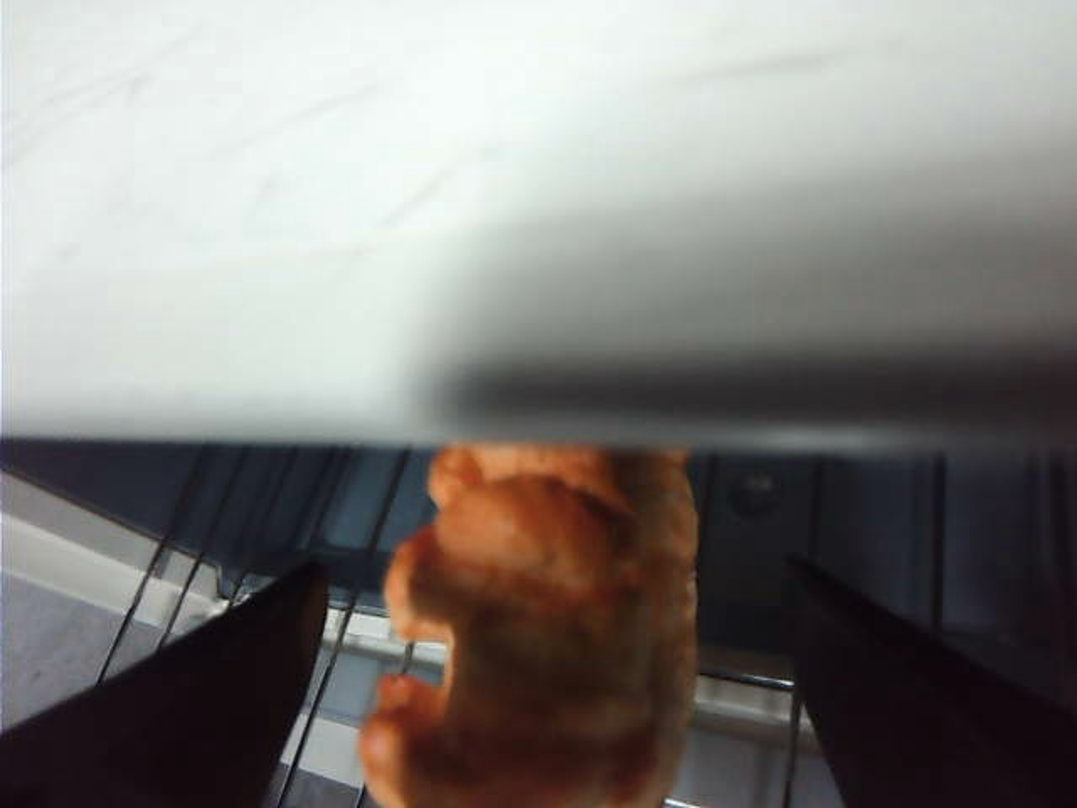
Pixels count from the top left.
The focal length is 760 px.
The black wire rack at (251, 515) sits 28.7 cm from the camera.
